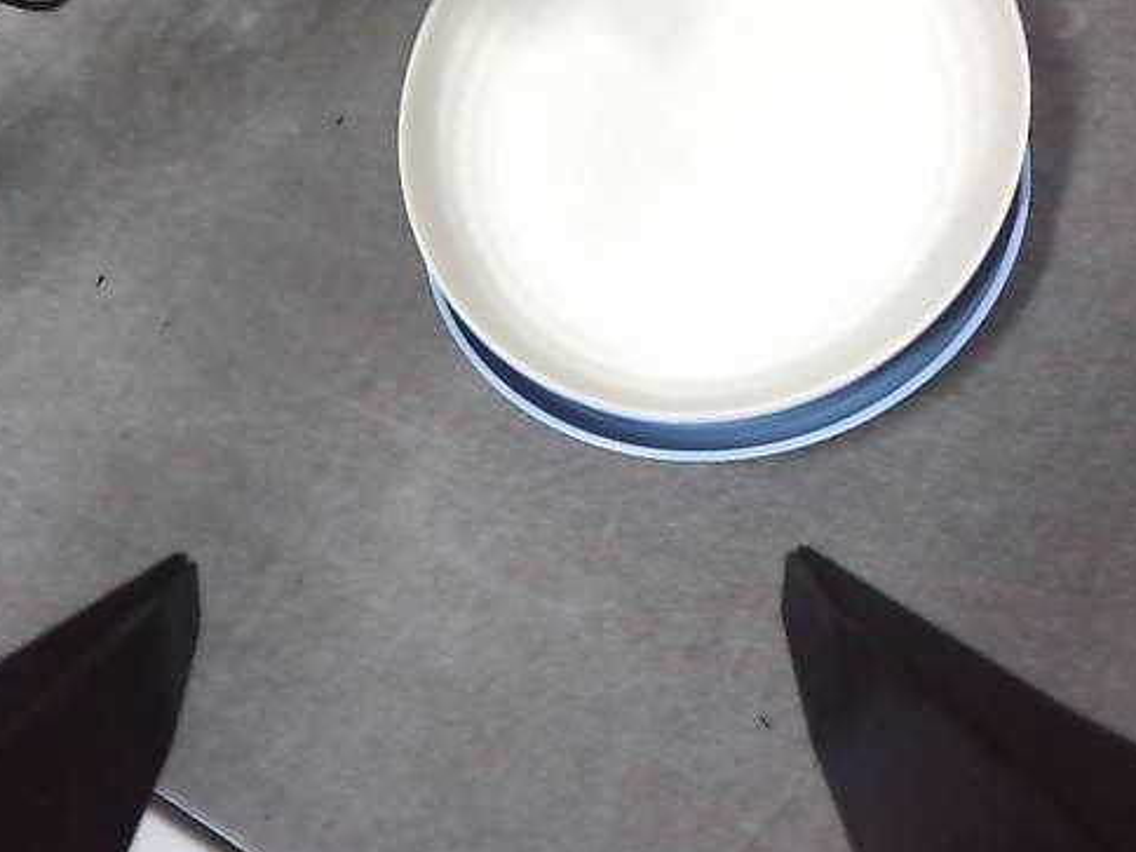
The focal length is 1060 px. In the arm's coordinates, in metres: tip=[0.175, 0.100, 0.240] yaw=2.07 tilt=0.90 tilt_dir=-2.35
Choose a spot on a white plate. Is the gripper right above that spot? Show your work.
White plate: at (714, 137)
Where the gripper would land: (742, 764)
Offset right in the image ≈ 0.015 m, ignoring height (the point only appears left of the landing spot because of the viewpoint)
Offset up in the image ≈ 0.199 m
Image right, in the arm's axes = (cos(yaw), sin(yaw)) = (cos(2.07), sin(2.07)) = (-0.479, 0.878)
Image up, in the arm's axes = (-sin(yaw), cos(yaw)) = (-0.878, -0.479)
Move = offset right × image right + offset up × image up = 0.015 × (-0.479, 0.878) + 0.199 × (-0.878, -0.479) = (-0.182, -0.082) m
Target = tip + move = (0.175, 0.100) + (-0.182, -0.082) = (-0.007, 0.018) m
Distance to move = √((-0.182)² + (-0.082)²) = 0.200 m
Lined up (within 0.02 m)? 0.200 ≥ 0.02, so no
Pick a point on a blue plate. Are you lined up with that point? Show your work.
Blue plate: at (766, 435)
Where the gripper would land: (742, 764)
Offset right in the image ≈ 0.019 m
Offset up in the image ≈ 0.092 m
Image right, in the arm's axes = (cos(yaw), sin(yaw)) = (cos(2.07), sin(2.07)) = (-0.479, 0.878)
Image up, in the arm's axes = (-sin(yaw), cos(yaw)) = (-0.878, -0.479)
Move = offset right × image right + offset up × image up = 0.019 × (-0.479, 0.878) + 0.092 × (-0.878, -0.479) = (-0.090, -0.027) m
Target = tip + move = (0.175, 0.100) + (-0.090, -0.027) = (0.085, 0.073) m
Distance to move = √((-0.090)² + (-0.027)²) = 0.094 m
Lined up (within 0.02 m)? 0.094 ≥ 0.02, so no
